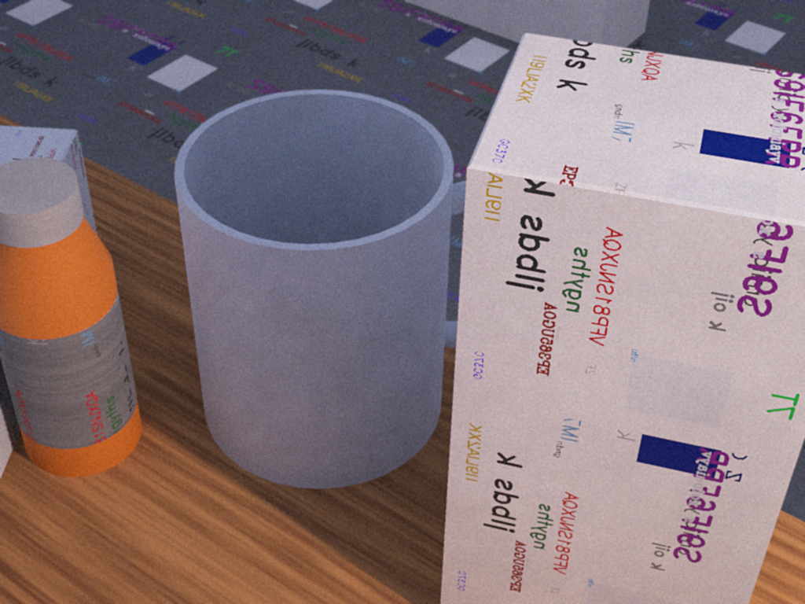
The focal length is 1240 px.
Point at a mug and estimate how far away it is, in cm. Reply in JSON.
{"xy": [318, 317], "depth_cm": 38.9}
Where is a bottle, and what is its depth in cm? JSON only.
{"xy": [62, 325], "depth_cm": 39.8}
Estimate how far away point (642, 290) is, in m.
0.29
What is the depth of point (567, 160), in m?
0.28
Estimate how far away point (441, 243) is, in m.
0.40
